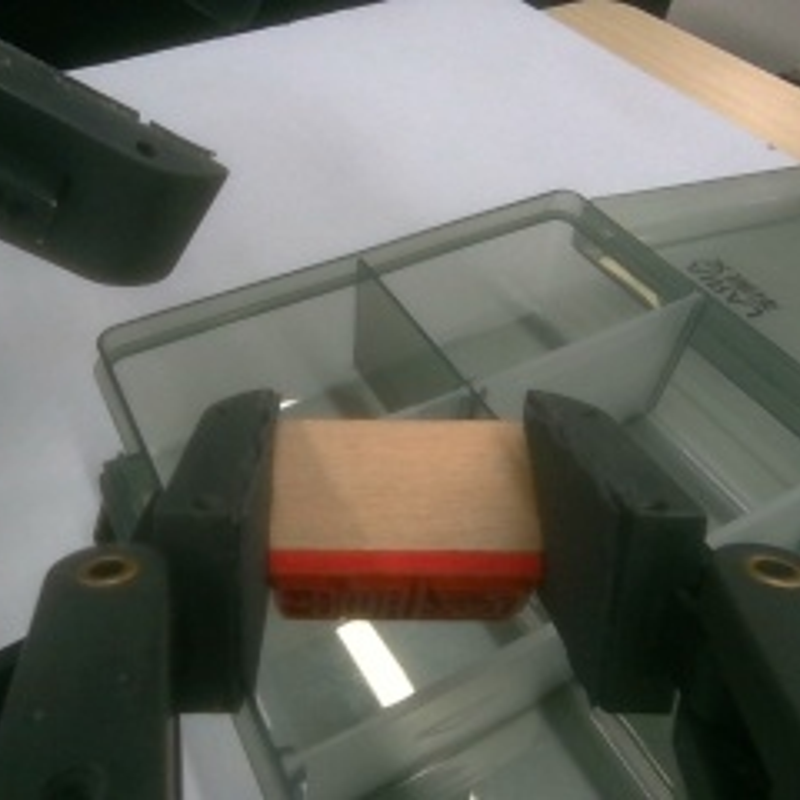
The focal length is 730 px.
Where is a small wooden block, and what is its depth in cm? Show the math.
Pixel: (401, 528)
Opposite edges: (406, 421), (406, 618)
Size in the image = 618 - 421 = 197 px
True size ≈ 2.4 cm
Depth = focal length × true size / size in the image = 730 × 2.4 / 197 = 8.9 cm
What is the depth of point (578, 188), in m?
0.272
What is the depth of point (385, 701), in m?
0.147
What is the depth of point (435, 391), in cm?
16.2
